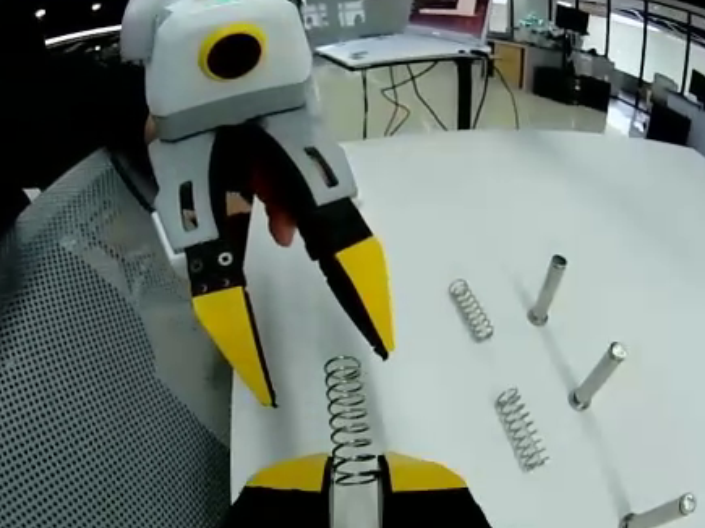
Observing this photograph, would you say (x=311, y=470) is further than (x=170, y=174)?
No

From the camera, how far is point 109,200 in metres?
0.208

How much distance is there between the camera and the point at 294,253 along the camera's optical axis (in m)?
0.323

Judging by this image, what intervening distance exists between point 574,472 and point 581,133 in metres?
0.674

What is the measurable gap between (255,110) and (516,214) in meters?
0.296

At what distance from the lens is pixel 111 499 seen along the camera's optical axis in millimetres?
116

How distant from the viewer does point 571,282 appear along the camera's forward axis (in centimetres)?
25.8

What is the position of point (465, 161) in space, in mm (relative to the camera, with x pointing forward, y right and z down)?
(452, 158, -148)

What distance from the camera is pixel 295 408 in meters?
0.199

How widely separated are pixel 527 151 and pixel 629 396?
1.382ft

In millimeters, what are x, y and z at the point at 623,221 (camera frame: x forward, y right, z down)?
(326, 332, -65)

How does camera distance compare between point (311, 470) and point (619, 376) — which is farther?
point (619, 376)

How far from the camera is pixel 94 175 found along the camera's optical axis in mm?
194

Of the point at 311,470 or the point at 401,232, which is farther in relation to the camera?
the point at 401,232

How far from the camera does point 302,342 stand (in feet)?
0.790

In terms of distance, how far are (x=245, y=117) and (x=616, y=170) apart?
1.880 feet

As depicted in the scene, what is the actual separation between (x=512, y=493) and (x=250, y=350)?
0.157 metres

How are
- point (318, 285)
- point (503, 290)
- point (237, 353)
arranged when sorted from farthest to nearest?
point (318, 285) → point (503, 290) → point (237, 353)

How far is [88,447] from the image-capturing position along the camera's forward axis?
123 mm

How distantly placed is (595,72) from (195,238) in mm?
5253

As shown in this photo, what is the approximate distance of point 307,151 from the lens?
0.153 meters

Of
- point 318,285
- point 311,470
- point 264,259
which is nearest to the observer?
point 311,470

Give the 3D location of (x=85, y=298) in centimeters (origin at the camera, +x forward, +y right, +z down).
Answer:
(16.8, -16.8, 1.6)
